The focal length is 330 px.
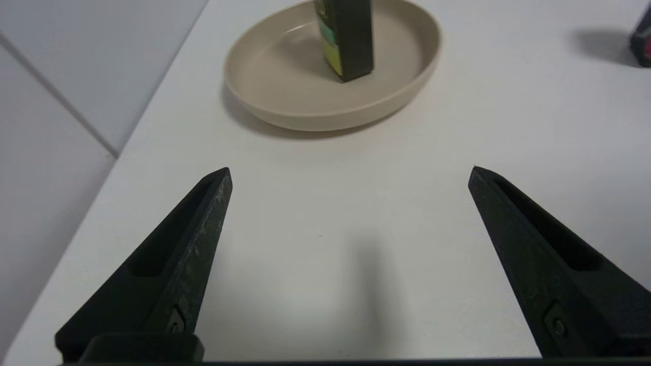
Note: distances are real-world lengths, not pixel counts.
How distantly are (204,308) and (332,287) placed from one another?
8.5 centimetres

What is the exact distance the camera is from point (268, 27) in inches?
14.71

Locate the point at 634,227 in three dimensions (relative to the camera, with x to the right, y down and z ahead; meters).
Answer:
(0.190, 0.029, 0.198)

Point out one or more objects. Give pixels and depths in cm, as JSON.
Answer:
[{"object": "plate", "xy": [285, 102], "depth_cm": 32.4}]

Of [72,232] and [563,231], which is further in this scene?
[72,232]

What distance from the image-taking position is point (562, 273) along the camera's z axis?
7.4 cm

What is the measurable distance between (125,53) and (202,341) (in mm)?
305

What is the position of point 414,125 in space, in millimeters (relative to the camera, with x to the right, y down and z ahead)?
(79, -47, 279)

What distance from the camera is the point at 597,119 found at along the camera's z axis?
0.251 metres

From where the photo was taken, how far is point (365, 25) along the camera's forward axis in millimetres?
283

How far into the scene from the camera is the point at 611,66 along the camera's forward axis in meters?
0.282

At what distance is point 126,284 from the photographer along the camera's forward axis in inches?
2.79

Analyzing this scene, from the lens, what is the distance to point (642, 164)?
0.222m

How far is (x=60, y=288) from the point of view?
0.240 metres

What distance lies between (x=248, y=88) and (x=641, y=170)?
325 millimetres

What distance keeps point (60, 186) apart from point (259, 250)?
180 mm

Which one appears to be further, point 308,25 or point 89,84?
point 308,25

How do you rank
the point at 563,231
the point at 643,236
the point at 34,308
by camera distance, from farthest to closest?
the point at 34,308 → the point at 643,236 → the point at 563,231
